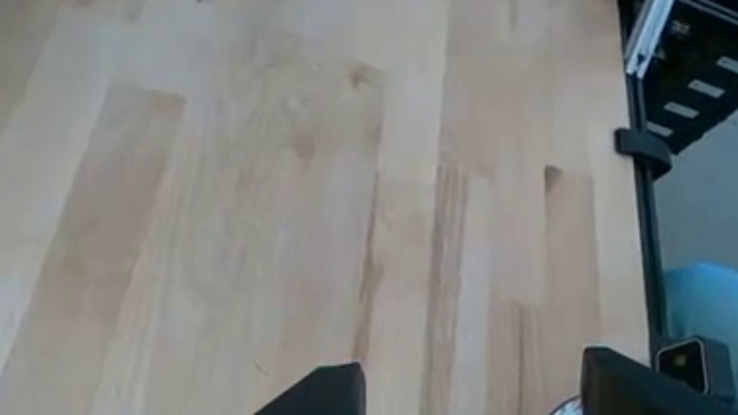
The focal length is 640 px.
depth of pixel (481, 172):
49.9 centimetres
distance between pixel (304, 174) and pixel (115, 0):
18.2 centimetres
line length pixel (288, 205) to pixel (555, 394):
22.5 centimetres
depth reading for pixel (115, 0):
47.2 centimetres
pixel (288, 205) distance to camera:
43.5 centimetres
nearer the camera, pixel (443, 158) or pixel (555, 394):
Pixel (555, 394)
